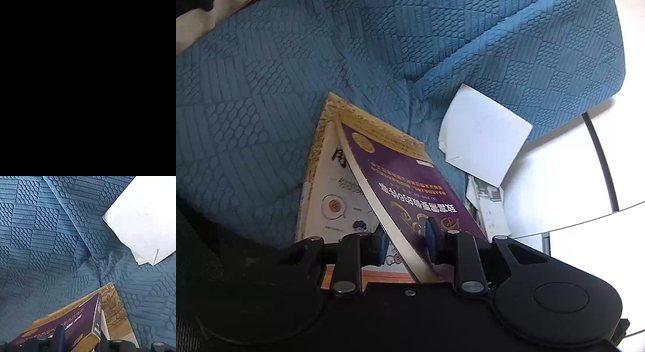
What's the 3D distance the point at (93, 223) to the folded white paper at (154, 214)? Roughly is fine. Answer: That's roughly 15 centimetres.
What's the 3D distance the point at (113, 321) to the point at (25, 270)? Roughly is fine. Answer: That's roughly 35 centimetres.
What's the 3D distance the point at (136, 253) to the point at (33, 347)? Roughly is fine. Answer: That's roughly 37 centimetres.
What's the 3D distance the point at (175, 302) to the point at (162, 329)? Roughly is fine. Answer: That's roughly 5 centimetres.
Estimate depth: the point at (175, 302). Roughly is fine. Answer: It's about 28 centimetres away.
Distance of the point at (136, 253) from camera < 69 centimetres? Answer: yes
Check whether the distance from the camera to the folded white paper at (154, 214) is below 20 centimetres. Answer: no
